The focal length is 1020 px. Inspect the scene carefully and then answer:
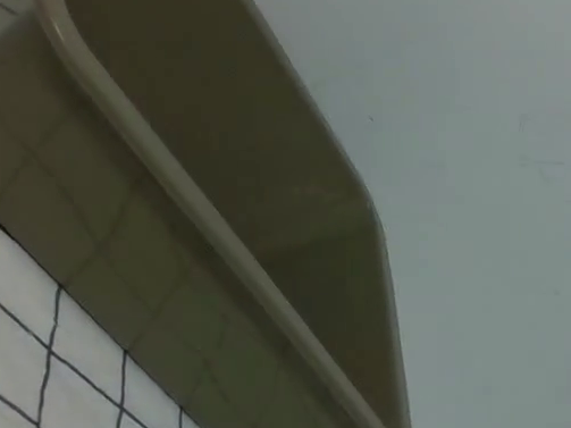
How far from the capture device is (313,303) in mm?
632

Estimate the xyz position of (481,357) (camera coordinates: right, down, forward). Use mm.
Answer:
(151, 110, 778)

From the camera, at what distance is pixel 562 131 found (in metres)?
0.645

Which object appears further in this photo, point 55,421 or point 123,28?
point 123,28

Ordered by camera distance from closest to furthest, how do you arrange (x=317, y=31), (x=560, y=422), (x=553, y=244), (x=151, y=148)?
1. (x=151, y=148)
2. (x=317, y=31)
3. (x=553, y=244)
4. (x=560, y=422)

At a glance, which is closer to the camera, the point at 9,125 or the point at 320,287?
the point at 9,125

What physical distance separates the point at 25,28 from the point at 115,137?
4.8cm

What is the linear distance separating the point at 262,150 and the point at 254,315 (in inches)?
7.44

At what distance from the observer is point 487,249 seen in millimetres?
707

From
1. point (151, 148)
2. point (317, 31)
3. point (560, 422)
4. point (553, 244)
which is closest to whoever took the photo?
point (151, 148)

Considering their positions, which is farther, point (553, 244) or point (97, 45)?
point (553, 244)

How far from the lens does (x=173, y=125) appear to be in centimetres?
59.4

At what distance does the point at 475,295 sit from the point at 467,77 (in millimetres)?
185

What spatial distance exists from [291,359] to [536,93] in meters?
0.266

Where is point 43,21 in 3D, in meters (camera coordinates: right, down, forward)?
(-0.081, -0.064, 0.357)

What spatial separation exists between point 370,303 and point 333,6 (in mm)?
175

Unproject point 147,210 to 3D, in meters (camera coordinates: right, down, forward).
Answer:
(-0.055, -0.001, 0.410)

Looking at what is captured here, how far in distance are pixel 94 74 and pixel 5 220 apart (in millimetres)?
98

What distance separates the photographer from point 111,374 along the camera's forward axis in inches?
18.38

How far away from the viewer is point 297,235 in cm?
65.0

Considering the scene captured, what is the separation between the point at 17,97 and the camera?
0.384 m

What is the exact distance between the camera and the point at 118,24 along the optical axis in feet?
1.827

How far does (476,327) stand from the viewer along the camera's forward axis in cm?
75.6
